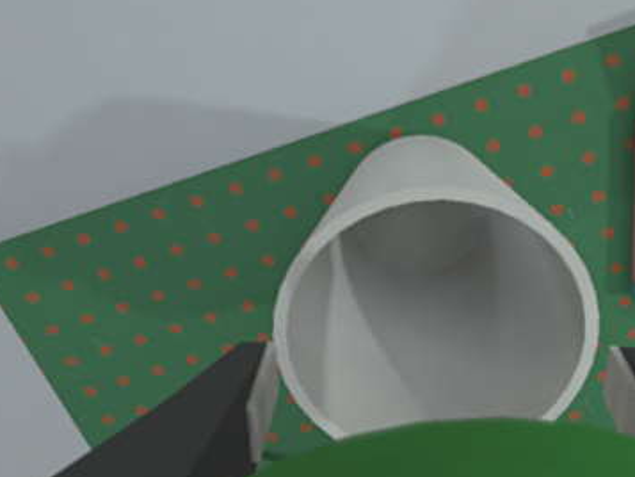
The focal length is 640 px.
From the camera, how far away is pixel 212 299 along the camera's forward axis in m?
0.24

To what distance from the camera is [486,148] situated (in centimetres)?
20.8

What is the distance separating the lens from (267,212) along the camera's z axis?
226 millimetres

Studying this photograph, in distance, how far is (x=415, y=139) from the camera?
20.0 cm

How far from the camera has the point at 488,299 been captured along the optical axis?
19.6 centimetres

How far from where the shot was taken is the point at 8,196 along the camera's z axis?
0.24 meters

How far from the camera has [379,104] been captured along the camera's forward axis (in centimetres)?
20.7

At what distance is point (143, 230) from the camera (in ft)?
0.77
